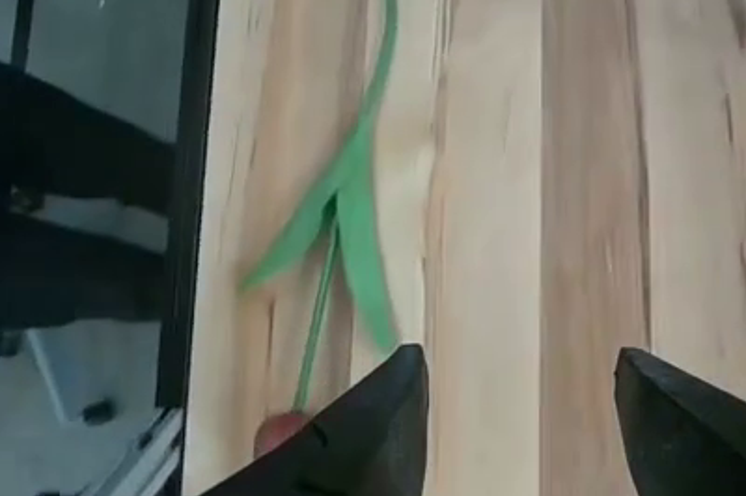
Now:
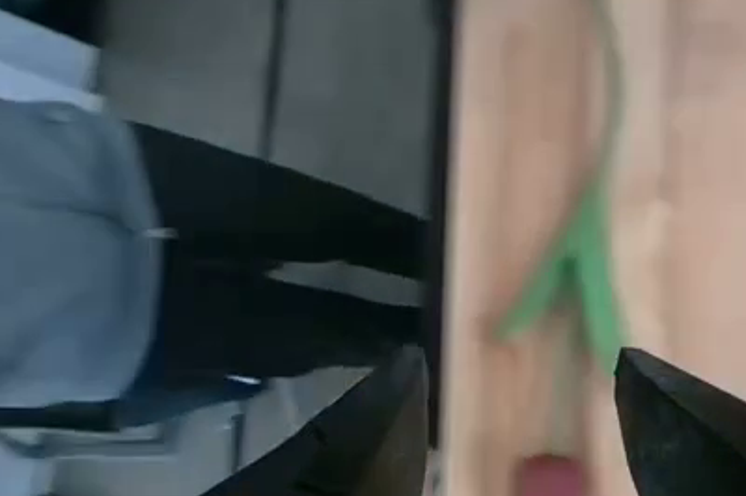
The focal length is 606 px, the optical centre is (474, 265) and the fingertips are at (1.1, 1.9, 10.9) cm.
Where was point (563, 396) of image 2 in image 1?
[316, 349]
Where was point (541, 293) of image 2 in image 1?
[300, 239]
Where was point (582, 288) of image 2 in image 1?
[338, 232]
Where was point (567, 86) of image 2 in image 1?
[340, 10]
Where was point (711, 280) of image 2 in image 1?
[472, 229]
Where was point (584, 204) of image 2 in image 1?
[350, 140]
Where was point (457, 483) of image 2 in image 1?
[201, 441]
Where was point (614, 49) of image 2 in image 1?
out of view
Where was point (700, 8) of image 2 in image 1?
out of view
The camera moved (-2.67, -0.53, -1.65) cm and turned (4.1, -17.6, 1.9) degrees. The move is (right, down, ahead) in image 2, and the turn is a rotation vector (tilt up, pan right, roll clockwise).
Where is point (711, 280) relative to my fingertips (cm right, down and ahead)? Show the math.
Match in image 1: (472, 229)
Lens distortion: small
With the camera's turn undone = (472, 229) rotated by (-4.1, 17.6, -1.9) degrees = (663, 269)
Shift in x = 663 - 711 = -48 px
Pixels from centre = 663 - 474 = 189 px
Depth = (focal length * move right - pixels from centre * move ahead) / shift = (606 * (-2.67) - 189 * (-1.65)) / (-48) = (-1618.02 - (-311.85)) / (-48) = -1306.17 / (-48) = 27.2 cm
Right of the camera = (x - centre x) * depth / focal length = (711 - 474) * 27.2 / 606 = 10.6 cm
Down from the camera = (y - centre y) * depth / focal length = (280 - 265) * 27.2 / 606 = 0.7 cm
From the fingertips = (right, down, depth) - fingertips = (10.6, 0.7, 27.2) - (1.1, 1.9, 10.9) = (9.5, -1.2, 16.3) cm
Between the fingers? no
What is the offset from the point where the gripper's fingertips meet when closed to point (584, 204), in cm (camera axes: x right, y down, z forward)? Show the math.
Match in image 1: (350, 140)
Lens distortion: small
With the camera's turn undone = (350, 140) rotated by (-4.1, 17.6, -1.9) degrees = (535, 188)
Shift in x = 535 - 584 = -49 px
Pixels from centre = 535 - 474 = 61 px
Depth = (focal length * move right - pixels from centre * move ahead) / shift = (606 * (-2.67) - 61 * (-1.65)) / (-49) = (-1618.02 - (-100.65)) / (-49) = -1517.37 / (-49) = 31.0 cm
Right of the camera = (x - centre x) * depth / focal length = (584 - 474) * 31.0 / 606 = 5.6 cm
Down from the camera = (y - centre y) * depth / focal length = (204 - 265) * 31.0 / 606 = -3.1 cm
From the fingertips = (right, down, depth) - fingertips = (5.6, -3.1, 31.0) - (1.1, 1.9, 10.9) = (4.5, -5.0, 20.1) cm
Between the fingers? no
